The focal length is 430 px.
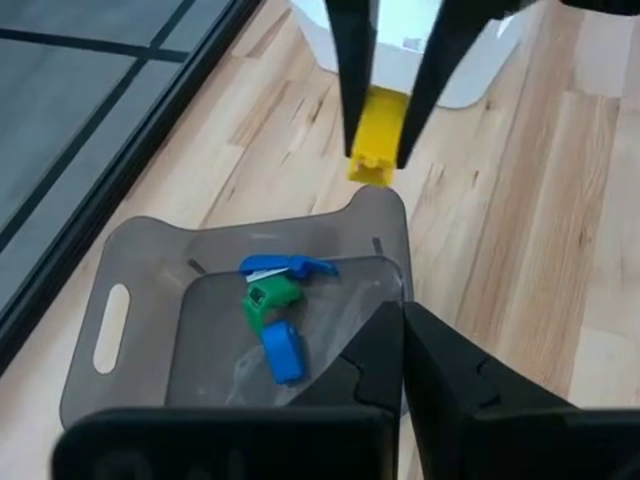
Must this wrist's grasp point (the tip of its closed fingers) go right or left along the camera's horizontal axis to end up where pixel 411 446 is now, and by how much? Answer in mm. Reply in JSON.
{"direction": "right", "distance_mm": 35}

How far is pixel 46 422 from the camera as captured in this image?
335mm

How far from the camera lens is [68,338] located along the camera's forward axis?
1.203 feet

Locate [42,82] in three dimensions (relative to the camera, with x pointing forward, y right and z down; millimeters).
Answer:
(2281, -1373, -785)

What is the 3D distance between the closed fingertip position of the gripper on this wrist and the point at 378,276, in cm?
20.9

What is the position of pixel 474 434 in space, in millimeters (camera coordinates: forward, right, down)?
(55, 20, 26)

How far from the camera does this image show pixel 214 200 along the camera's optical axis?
1.303ft

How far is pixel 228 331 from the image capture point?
0.327 m

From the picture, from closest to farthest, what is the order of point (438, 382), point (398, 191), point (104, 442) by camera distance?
point (104, 442) < point (438, 382) < point (398, 191)

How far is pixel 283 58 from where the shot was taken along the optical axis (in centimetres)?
46.8

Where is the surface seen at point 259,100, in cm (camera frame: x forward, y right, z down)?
(44.4, -6.0, -14.0)

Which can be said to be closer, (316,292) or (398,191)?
(316,292)

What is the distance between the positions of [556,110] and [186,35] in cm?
218.0

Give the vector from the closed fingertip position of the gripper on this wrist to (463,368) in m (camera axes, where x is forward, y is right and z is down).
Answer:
(-0.040, 0.002, 0.001)

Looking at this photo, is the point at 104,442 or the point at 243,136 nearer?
the point at 104,442

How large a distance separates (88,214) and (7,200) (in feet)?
6.094

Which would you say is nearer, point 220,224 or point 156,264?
point 156,264

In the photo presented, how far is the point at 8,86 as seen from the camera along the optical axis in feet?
7.688

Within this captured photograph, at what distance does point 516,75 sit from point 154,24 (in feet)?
7.740

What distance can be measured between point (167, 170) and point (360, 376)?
1.330 feet

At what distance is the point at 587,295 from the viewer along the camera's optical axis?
10.54 inches

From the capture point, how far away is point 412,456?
0.831ft

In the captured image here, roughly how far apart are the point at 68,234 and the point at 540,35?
466 millimetres

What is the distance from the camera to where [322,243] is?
31.2 cm

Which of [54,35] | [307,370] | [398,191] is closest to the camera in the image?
[307,370]

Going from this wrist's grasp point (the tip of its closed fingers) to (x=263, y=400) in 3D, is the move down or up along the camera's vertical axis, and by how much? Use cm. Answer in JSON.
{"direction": "down", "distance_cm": 8.8}

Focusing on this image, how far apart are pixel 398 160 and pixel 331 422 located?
15.1cm
